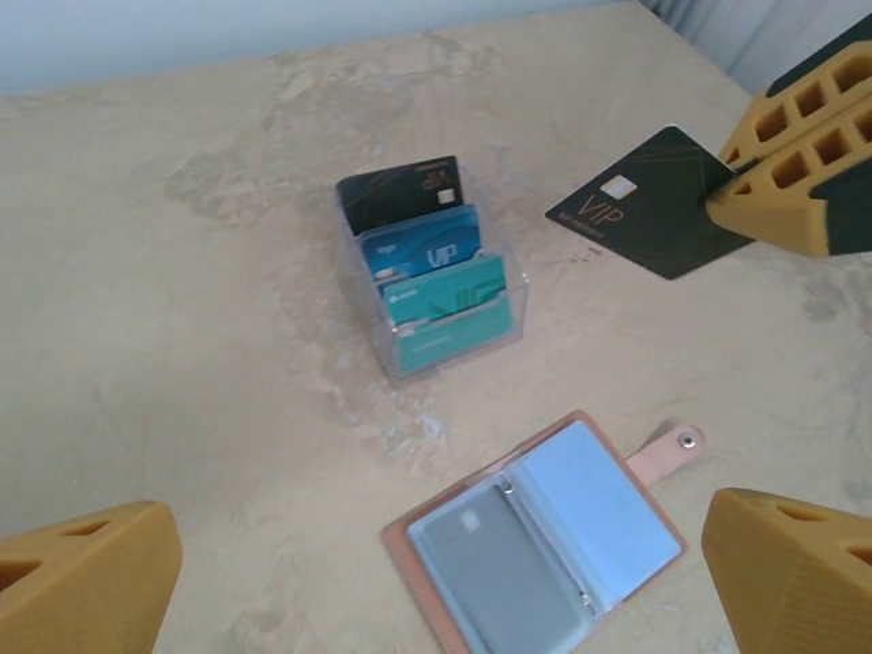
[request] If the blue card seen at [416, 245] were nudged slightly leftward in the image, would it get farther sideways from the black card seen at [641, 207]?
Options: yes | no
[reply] yes
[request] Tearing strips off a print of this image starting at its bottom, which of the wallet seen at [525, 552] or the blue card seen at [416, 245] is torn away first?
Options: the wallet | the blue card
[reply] the wallet
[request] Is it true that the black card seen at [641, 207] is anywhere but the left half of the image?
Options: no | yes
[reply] yes
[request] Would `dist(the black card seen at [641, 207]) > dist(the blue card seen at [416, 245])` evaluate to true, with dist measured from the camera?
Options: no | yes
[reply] no
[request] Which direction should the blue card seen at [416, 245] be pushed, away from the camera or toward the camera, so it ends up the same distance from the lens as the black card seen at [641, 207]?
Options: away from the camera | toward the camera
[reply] toward the camera
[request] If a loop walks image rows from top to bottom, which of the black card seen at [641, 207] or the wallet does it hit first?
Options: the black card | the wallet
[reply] the black card
